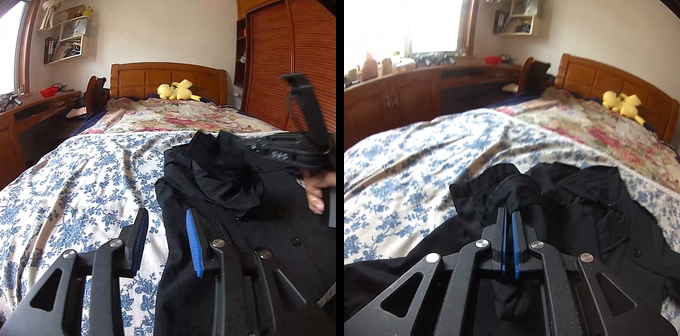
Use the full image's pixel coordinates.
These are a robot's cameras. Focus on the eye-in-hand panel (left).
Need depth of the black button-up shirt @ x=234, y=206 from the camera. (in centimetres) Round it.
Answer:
Somewhere near 28 centimetres.
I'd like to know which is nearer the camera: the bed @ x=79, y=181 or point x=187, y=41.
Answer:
The bed @ x=79, y=181 is the nearer one.
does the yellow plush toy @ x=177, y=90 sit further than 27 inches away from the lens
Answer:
Yes
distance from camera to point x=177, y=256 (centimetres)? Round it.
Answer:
21 centimetres or so.
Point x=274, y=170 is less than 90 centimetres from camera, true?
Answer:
Yes
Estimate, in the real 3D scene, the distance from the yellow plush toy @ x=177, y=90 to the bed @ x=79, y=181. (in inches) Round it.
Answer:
About 61 inches.
